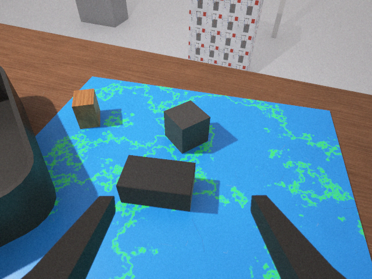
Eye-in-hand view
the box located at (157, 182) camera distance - 28.1 centimetres
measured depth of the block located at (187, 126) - 33.1 centimetres
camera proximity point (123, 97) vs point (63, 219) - Point (63, 219)
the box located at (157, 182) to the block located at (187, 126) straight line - 8.9 centimetres
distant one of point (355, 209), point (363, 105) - Point (363, 105)
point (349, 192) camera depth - 31.7 centimetres
